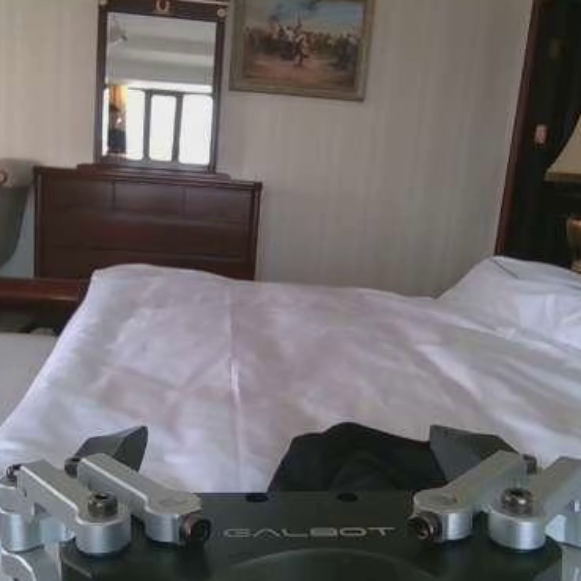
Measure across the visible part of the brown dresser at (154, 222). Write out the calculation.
Actual size ~ 112.5 cm
Opposite edges: (37, 222), (257, 222)
Apparent size = 257 - 37 = 220 px
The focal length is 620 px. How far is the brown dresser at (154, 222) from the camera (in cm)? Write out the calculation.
Distance from the camera = focal length * actual size / apparent size = 620 * 112.5 / 220 = 317.0 cm
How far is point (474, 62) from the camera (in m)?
3.66
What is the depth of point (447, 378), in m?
1.04
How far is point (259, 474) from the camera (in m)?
0.66
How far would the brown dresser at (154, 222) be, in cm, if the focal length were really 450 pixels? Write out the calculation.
Distance from the camera = focal length * actual size / apparent size = 450 * 112.5 / 220 = 230.1 cm
